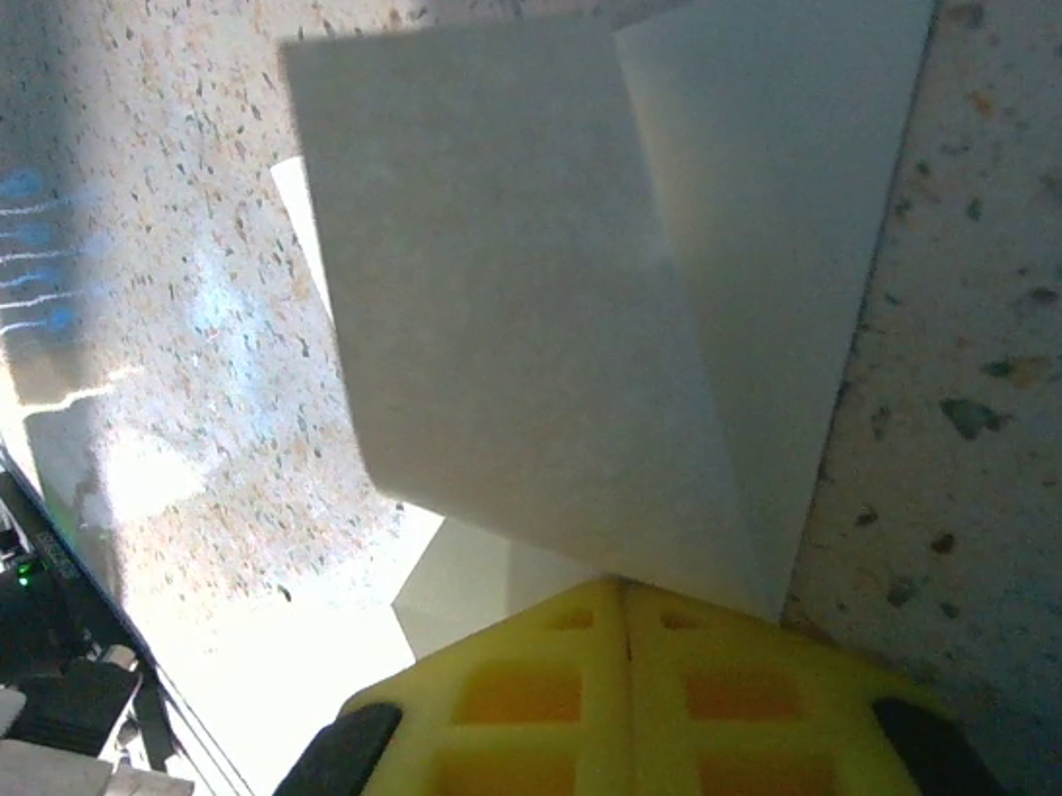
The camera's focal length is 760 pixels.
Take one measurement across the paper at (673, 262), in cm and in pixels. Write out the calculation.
Physical size: about 5.8 cm
Endpoints: (630, 28), (737, 606)
Size in the image = sqrt((737 - 630)^2 + (606 - 28)^2) = 588 px
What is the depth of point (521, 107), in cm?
7.3
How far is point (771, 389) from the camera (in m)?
0.068
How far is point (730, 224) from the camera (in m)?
0.066
